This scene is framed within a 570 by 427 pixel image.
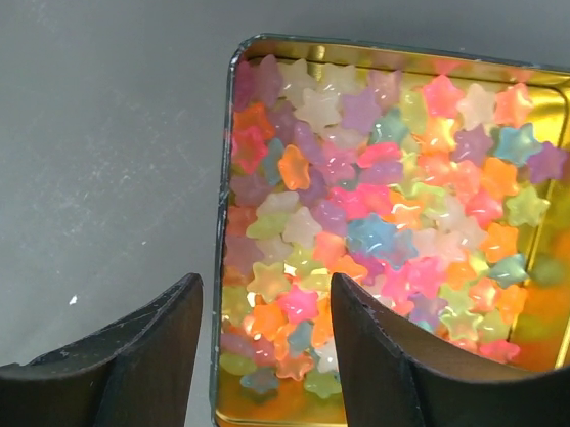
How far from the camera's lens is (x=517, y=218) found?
0.213 metres

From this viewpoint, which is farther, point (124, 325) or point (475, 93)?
point (475, 93)

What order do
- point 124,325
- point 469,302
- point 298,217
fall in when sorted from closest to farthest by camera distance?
point 124,325, point 298,217, point 469,302

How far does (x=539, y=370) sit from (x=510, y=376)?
18.5 cm

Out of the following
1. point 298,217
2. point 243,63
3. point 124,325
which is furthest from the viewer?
point 298,217

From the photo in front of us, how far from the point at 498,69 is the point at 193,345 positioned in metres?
0.166

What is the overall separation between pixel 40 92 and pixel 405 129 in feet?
0.573

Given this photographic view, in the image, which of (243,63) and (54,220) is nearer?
(243,63)

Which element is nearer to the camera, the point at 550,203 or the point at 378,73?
the point at 378,73

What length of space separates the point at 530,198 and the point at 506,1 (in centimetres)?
9.7

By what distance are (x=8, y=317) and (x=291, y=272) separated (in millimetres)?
157

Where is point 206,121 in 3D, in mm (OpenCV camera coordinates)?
(-39, -45, 197)

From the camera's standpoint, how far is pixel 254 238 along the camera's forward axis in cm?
20.0

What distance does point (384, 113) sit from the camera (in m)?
0.191

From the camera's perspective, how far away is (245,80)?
0.178m

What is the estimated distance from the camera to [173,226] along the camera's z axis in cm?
20.8

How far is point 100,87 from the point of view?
0.189m

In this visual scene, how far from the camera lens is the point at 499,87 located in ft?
0.644

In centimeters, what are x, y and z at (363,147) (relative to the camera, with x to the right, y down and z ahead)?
(3.7, -3.1, 19.3)

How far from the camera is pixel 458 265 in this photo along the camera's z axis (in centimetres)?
21.2

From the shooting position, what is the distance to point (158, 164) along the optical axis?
20.0cm

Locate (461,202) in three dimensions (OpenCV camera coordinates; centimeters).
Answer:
(9.0, -0.6, 20.6)

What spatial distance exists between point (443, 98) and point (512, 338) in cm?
14.1
